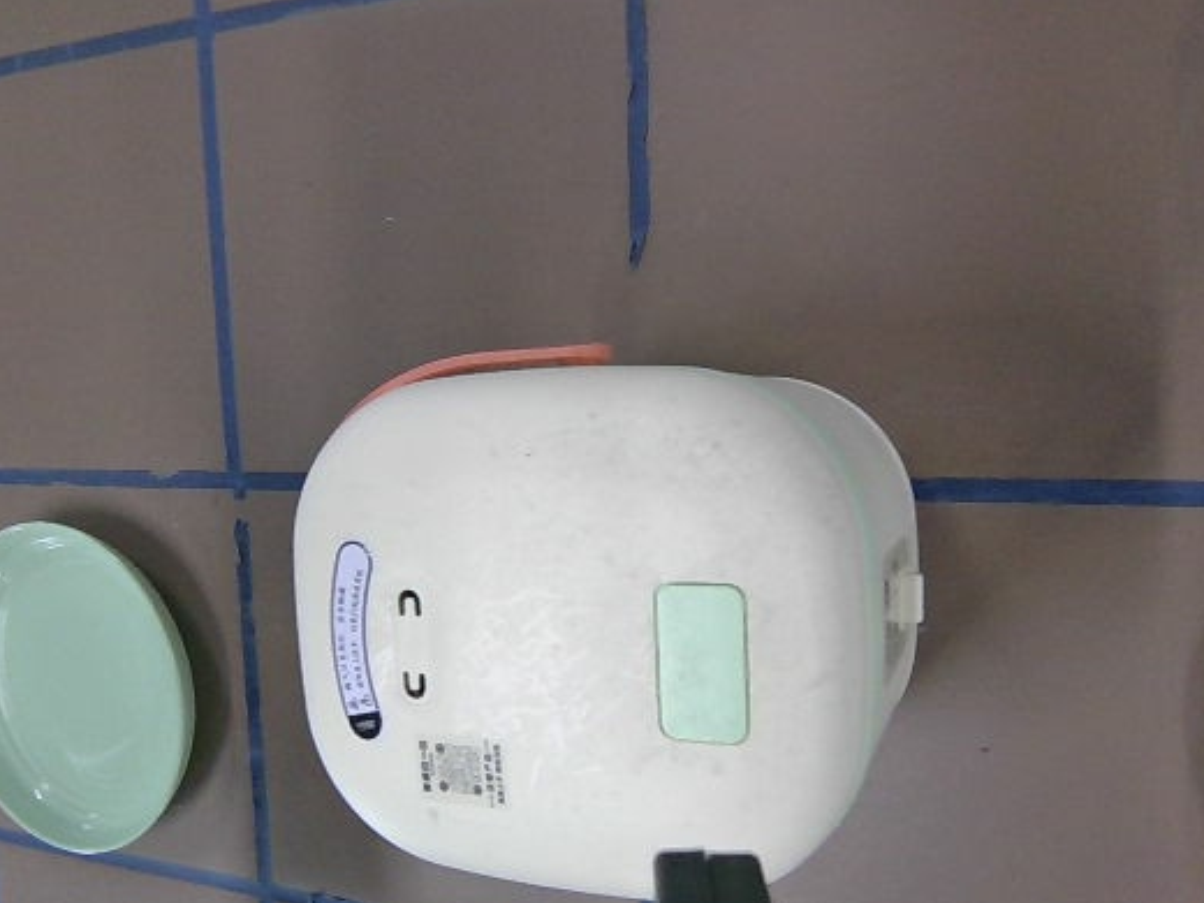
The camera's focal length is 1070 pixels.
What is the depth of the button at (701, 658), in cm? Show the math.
Physical span ≈ 4.4 cm
Edge pixels: (701, 584), (701, 742)
Apparent span = 742 - 584 = 158 px
Distance from the camera = focal length × physical span / apparent span = 1070 × 4.4 / 158 = 29.8 cm
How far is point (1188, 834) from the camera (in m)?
0.422
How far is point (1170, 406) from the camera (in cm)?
40.5
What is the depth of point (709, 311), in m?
0.470
